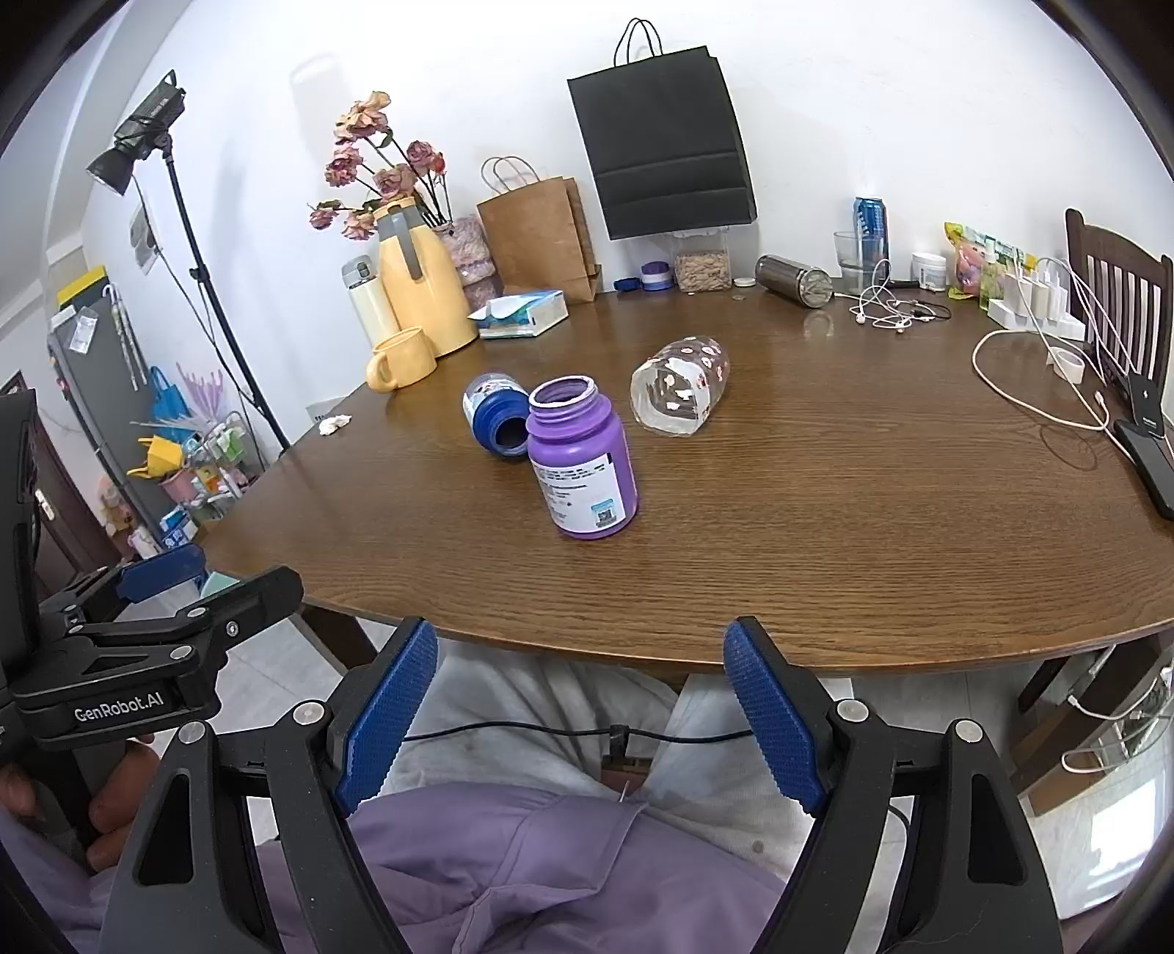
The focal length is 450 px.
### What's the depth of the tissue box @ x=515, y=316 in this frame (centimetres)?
~69.4 cm.

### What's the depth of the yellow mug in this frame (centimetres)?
~66.7 cm.

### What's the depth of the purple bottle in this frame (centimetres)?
~26.5 cm.

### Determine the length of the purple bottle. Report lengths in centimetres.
~10.7 cm.

